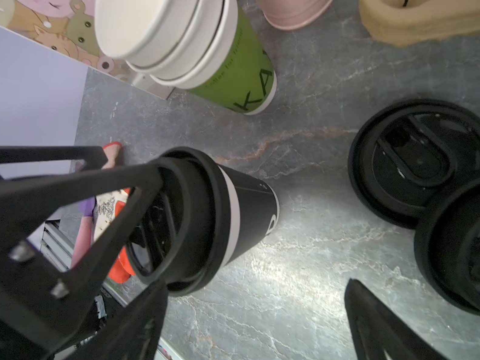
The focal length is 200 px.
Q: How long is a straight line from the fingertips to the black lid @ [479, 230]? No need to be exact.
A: 12 cm
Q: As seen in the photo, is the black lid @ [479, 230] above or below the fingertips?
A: above
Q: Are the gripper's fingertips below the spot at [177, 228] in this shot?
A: yes
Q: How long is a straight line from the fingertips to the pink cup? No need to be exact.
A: 23 cm
